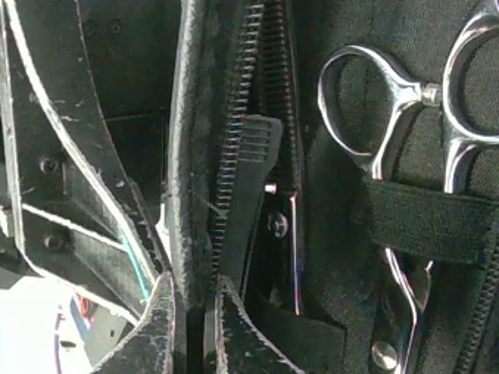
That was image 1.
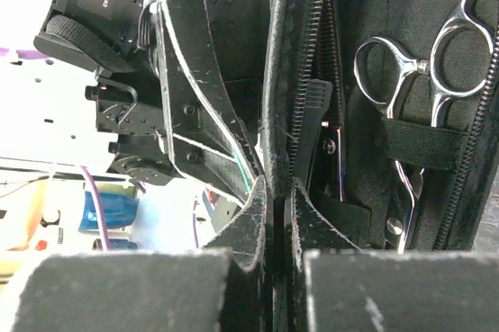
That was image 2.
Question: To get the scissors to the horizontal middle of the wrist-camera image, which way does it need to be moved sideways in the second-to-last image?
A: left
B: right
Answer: A

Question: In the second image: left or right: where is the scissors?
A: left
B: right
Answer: B

